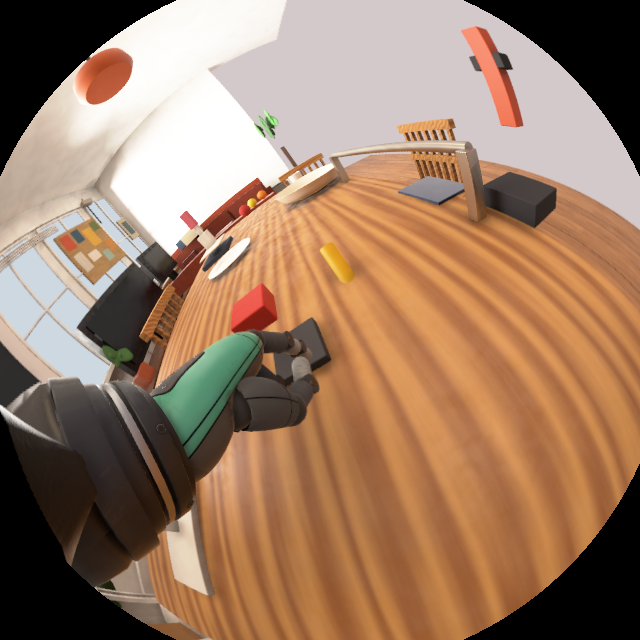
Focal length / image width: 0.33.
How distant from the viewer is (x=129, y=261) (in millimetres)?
3129

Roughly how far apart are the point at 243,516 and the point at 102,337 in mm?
1931

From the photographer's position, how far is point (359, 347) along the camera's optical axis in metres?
0.261

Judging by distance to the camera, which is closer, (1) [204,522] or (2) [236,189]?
(1) [204,522]

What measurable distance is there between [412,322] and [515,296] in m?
0.142

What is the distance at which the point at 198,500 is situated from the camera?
8.56 inches

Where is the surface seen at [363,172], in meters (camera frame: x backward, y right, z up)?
(-3.376, 0.851, 2.884)

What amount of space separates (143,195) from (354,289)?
5.752m

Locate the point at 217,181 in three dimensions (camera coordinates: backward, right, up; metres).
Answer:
(-3.590, -2.267, 3.063)

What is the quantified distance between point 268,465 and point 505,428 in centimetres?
26.5

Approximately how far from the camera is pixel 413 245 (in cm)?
32.1

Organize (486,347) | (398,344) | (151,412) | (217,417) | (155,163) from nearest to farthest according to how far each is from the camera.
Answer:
(151,412), (217,417), (486,347), (398,344), (155,163)

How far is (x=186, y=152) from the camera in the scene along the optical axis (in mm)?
2896

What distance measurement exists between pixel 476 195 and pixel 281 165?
492.0 centimetres

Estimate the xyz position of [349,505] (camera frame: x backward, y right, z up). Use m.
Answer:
(-0.148, 0.029, -0.180)

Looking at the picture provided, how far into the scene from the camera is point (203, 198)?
372.3 centimetres

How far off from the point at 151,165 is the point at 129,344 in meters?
4.450

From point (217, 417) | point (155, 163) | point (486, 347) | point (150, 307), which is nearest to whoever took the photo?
point (217, 417)

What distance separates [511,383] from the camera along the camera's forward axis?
0.448 feet

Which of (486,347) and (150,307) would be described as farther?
(150,307)

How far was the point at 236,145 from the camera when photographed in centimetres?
319.1

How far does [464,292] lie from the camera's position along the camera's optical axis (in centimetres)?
22.2

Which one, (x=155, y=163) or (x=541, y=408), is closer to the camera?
(x=541, y=408)
